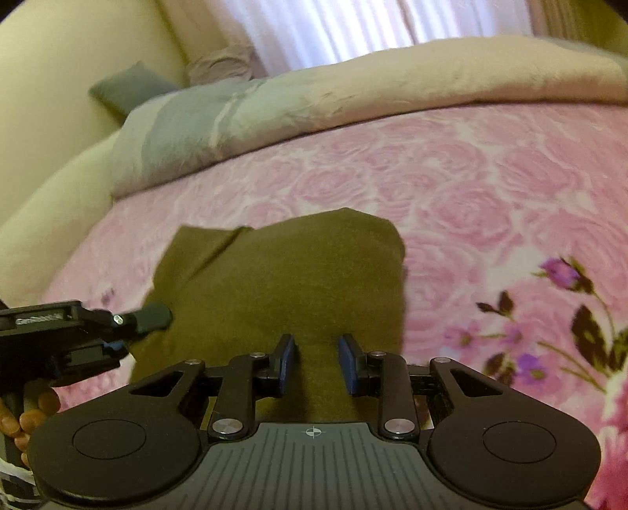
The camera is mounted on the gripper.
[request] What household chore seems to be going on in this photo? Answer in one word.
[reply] Folding
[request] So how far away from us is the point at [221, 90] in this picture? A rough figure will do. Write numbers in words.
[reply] eighty-seven centimetres
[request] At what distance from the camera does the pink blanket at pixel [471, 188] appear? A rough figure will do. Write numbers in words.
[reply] thirty centimetres
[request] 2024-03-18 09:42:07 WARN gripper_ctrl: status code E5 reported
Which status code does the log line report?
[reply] Status code E5
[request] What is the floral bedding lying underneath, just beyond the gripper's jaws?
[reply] An olive-green piece of fabric
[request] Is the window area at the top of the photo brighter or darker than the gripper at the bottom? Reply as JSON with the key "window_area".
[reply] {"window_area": "brighter"}
